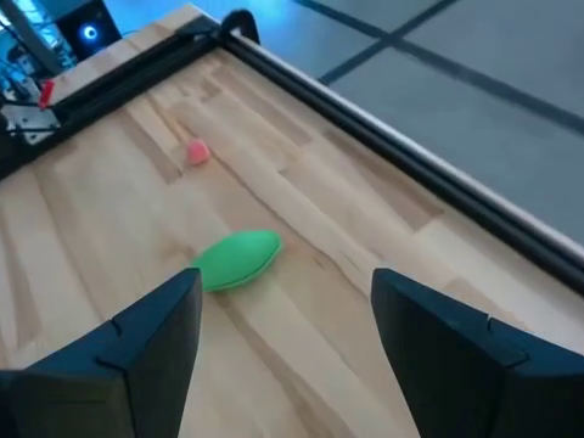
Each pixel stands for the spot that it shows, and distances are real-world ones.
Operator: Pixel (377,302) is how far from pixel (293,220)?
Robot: 32.6 centimeters
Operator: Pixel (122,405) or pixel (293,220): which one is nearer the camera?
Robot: Pixel (122,405)
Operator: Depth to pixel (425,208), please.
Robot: 41.8 centimeters
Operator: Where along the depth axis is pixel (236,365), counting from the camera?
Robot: 35.2 centimeters
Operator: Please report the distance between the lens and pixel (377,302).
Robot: 10.8 centimeters
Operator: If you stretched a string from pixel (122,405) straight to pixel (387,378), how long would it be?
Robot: 31.3 centimeters
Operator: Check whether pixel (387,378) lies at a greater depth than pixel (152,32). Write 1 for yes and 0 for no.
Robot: 0
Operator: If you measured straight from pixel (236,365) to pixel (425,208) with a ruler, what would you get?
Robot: 24.3 centimeters
